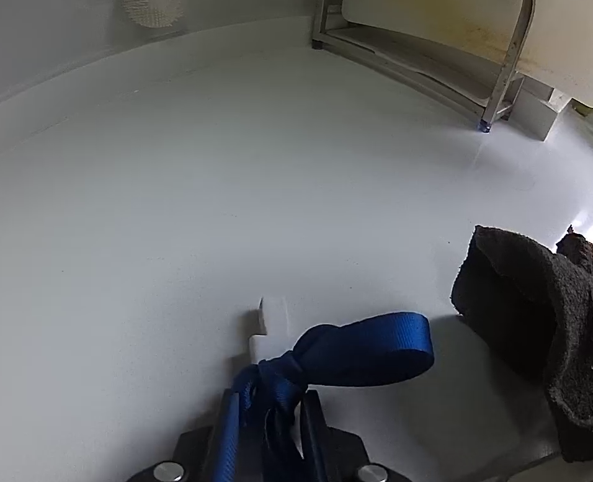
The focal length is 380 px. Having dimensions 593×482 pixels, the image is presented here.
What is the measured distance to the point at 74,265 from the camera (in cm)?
15.7

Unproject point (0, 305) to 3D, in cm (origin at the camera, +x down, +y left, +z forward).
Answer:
(2.4, 13.8, 13.6)

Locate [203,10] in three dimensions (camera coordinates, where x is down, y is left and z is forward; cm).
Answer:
(-21.1, 7.7, 29.0)

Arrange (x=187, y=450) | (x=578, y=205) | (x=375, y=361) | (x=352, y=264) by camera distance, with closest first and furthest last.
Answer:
(x=187, y=450) → (x=375, y=361) → (x=352, y=264) → (x=578, y=205)

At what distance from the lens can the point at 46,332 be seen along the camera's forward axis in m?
0.132

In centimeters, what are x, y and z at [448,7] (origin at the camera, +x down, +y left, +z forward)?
(-22.0, -14.0, 28.1)

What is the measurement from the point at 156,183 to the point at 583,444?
231 mm

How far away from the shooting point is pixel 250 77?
31.8 centimetres

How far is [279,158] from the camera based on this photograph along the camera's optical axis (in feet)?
0.753

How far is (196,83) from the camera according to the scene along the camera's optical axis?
30.1cm

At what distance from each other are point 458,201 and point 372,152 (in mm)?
65

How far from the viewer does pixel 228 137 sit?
9.49 inches

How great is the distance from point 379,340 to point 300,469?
0.149 ft

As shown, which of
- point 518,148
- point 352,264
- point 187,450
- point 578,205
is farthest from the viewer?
point 518,148

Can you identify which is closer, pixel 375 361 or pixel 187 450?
pixel 187 450

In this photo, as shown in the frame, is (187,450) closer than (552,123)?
Yes

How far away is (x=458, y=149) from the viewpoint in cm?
27.8

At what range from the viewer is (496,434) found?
12.5 cm

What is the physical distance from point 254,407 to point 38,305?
0.354 feet

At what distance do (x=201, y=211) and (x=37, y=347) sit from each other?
0.103 m

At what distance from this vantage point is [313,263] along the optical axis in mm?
174

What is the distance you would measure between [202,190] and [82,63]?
0.166 meters

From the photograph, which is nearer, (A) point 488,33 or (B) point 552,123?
(A) point 488,33
